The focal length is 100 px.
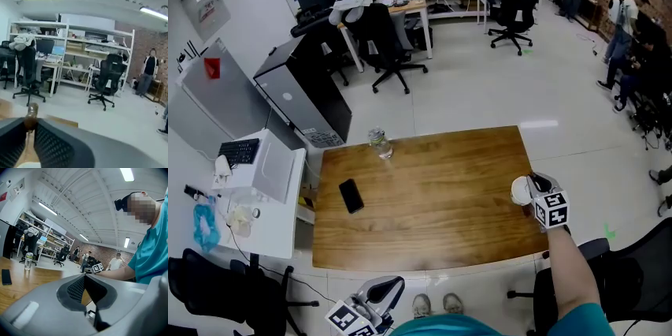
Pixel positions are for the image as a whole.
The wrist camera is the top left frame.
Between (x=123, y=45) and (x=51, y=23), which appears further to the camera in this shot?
(x=123, y=45)

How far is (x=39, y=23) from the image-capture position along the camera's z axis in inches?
111.91

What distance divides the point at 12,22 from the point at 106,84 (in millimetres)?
3511

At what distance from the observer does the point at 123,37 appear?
12.241 feet

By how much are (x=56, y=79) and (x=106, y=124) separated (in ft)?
5.550

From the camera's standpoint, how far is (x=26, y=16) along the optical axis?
136.13 inches

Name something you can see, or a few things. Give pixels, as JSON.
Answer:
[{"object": "spoon", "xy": [29, 151]}]

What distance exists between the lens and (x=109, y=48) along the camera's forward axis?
369.6 cm

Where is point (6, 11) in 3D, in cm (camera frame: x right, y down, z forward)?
(-234.2, -245.7, 225.6)

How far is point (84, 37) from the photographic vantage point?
3315 mm

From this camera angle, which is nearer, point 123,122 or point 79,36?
point 123,122

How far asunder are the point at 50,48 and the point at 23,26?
181.1 centimetres

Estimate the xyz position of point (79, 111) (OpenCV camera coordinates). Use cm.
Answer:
(-8.0, 55.6, 220.9)

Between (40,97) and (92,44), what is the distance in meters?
2.267

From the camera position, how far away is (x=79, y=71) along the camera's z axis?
3897mm

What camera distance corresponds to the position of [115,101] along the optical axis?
10.533ft

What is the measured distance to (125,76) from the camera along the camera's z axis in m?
3.441

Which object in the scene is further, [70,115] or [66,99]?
[66,99]
